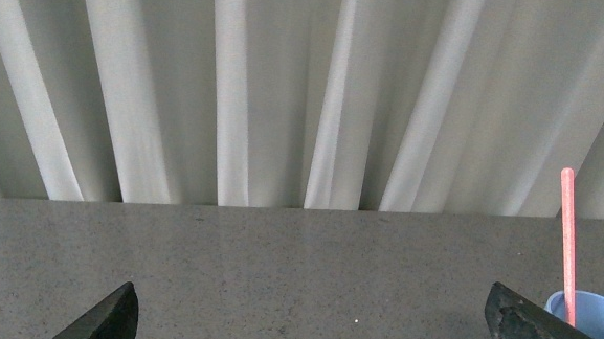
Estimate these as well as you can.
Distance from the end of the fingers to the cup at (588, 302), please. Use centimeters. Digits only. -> 38.1
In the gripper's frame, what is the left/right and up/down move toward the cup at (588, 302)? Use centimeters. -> right: 27.2; down: 18.2
